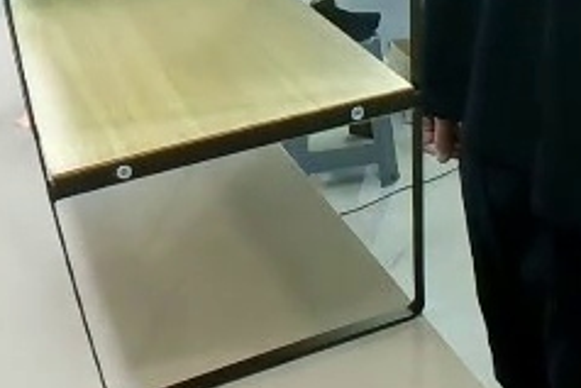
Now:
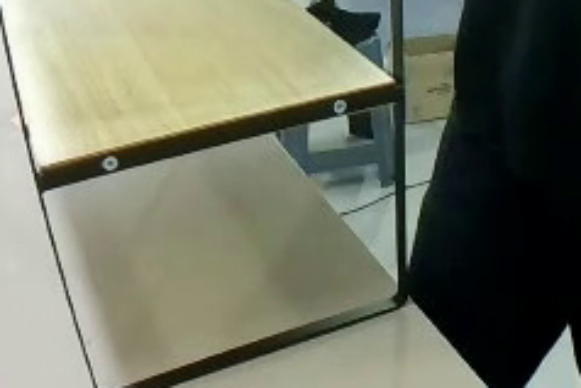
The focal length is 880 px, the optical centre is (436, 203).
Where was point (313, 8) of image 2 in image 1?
[316, 8]
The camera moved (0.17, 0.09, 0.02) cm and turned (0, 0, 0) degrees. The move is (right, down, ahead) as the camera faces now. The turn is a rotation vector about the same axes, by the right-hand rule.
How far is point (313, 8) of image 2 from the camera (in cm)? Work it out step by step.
Same point in image 1: (316, 8)
Lens distortion: small
Without the rotation = (316, 8) rotated by (0, 0, 0) degrees = (316, 8)
Shift in x = 316 − 313 = 3 px, too small to triangulate
Depth ≈ 223.4 cm
